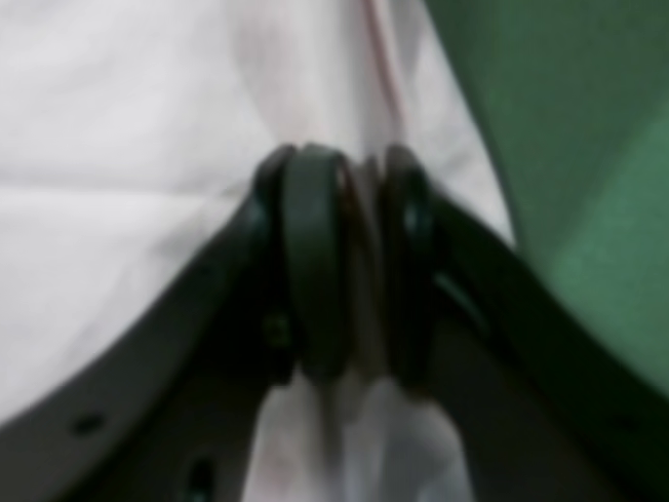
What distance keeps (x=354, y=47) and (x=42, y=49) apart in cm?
7.0

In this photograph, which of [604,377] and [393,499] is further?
[393,499]

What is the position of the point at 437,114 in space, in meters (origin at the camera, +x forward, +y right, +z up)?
(0.114, 0.021, 0.028)

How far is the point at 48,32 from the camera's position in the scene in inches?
5.01

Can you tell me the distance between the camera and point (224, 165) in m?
0.116

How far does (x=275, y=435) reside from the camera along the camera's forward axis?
109 millimetres

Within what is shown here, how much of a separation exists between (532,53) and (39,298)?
115mm

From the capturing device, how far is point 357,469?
0.107 m

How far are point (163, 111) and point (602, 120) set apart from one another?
9.2 cm

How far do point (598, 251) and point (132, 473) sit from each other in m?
0.096

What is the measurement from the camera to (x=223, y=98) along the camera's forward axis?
0.385 ft

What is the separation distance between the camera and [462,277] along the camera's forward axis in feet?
0.264

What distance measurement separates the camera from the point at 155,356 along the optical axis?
69 millimetres

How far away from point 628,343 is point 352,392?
0.056 metres

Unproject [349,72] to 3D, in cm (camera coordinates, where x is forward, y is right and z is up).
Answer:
(11.3, 0.3, 3.6)

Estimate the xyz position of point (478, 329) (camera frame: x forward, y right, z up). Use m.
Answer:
(0.074, 0.019, -0.010)

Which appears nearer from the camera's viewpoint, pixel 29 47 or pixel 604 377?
pixel 604 377

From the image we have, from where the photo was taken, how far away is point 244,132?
11.6 centimetres

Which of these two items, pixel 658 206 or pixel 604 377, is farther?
pixel 658 206

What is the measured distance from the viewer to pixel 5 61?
128mm
